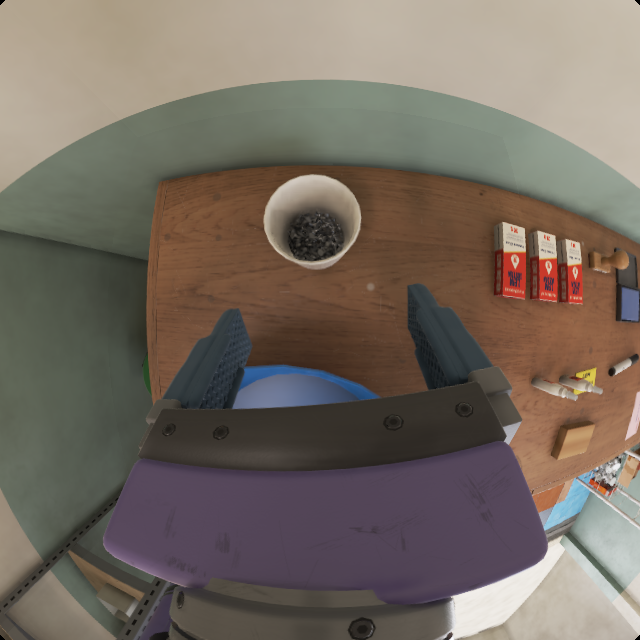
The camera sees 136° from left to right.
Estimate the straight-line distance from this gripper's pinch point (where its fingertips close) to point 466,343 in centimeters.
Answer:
8.3

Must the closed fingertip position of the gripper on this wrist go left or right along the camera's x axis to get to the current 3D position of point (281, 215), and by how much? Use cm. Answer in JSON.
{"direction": "left", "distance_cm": 4.2}

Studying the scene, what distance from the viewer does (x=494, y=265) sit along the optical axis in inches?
11.91

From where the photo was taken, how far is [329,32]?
103 mm

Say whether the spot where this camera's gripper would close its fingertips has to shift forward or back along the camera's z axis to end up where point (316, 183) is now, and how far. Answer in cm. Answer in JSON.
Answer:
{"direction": "forward", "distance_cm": 8.0}

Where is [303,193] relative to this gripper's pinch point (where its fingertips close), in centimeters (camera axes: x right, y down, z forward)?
(-1.9, -12.6, 9.8)

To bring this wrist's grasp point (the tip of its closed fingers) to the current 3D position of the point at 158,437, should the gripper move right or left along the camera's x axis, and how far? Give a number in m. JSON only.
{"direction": "left", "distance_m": 0.048}

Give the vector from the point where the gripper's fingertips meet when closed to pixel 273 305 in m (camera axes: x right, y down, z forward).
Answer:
(-0.057, -0.016, 0.162)

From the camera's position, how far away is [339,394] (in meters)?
0.316

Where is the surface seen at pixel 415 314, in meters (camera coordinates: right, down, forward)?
(0.048, -0.003, 0.131)

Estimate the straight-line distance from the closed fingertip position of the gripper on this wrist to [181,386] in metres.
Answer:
0.086

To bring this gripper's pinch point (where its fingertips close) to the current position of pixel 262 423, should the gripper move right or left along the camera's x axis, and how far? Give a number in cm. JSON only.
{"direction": "left", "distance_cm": 1.7}

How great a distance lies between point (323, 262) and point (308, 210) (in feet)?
0.346

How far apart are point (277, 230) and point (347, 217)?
7.2 cm

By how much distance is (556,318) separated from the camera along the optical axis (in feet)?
0.993

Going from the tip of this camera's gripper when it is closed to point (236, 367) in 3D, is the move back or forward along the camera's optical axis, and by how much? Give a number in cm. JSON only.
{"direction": "back", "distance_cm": 1.8}

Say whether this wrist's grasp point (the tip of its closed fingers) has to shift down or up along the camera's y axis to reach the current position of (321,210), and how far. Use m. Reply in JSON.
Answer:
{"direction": "up", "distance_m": 0.125}

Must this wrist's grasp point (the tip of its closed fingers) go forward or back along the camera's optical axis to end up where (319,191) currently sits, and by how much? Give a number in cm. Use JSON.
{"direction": "forward", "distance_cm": 9.5}

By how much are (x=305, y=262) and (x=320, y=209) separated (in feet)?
0.341

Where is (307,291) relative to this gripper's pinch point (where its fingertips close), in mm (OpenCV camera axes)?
(-17, -32, 159)
